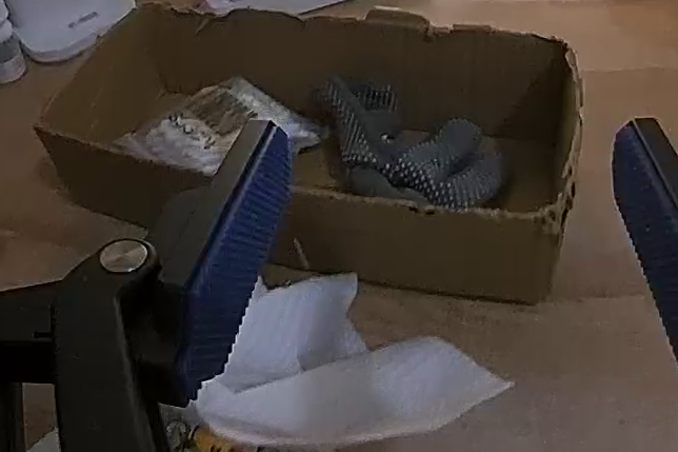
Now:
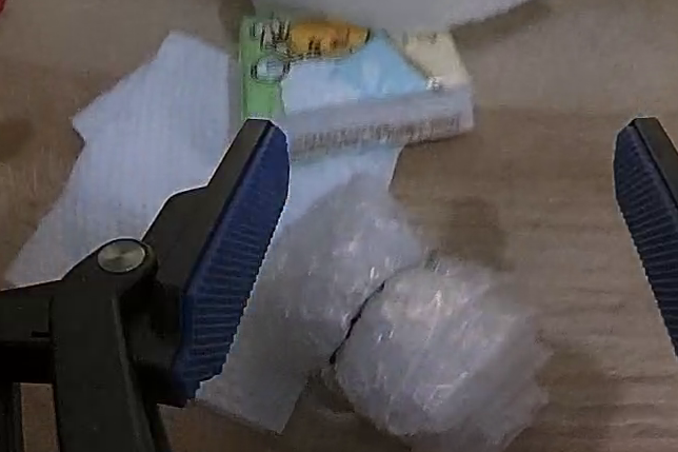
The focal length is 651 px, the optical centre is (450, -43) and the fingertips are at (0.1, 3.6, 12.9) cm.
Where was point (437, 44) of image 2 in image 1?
out of view
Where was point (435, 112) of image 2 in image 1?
out of view
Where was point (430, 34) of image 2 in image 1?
[312, 450]
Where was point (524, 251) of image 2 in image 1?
out of view
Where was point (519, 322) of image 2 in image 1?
out of view
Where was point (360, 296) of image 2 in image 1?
out of view
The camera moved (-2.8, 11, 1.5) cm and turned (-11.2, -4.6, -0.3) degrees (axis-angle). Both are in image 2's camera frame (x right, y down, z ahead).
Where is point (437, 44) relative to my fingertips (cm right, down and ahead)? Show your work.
Same point in image 1: out of view, so can't triangulate
Depth by eye ~ 19.1 cm
Right of the camera = (x - centre x) * depth / focal length = (437 - 450) * 19.1 / 651 = -0.4 cm
Down from the camera = (y - centre y) * depth / focal length = (44 - (-43)) * 19.1 / 651 = 2.6 cm
Offset = (right, down, depth) - fingertips = (-0.4, 2.6, 19.1) - (0.1, 3.6, 12.9) = (-0.5, -1.0, 6.2) cm
Between the fingers? no
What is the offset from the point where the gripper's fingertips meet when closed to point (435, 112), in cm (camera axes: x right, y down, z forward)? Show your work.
Same point in image 1: out of view, so can't triangulate
Depth by eye ~ 18.2 cm
Right of the camera = (x - centre x) * depth / focal length = (435 - 450) * 18.2 / 651 = -0.4 cm
Down from the camera = (y - centre y) * depth / focal length = (112 - (-43)) * 18.2 / 651 = 4.3 cm
Offset = (right, down, depth) - fingertips = (-0.4, 4.3, 18.2) - (0.1, 3.6, 12.9) = (-0.5, 0.7, 5.3) cm
Between the fingers? no
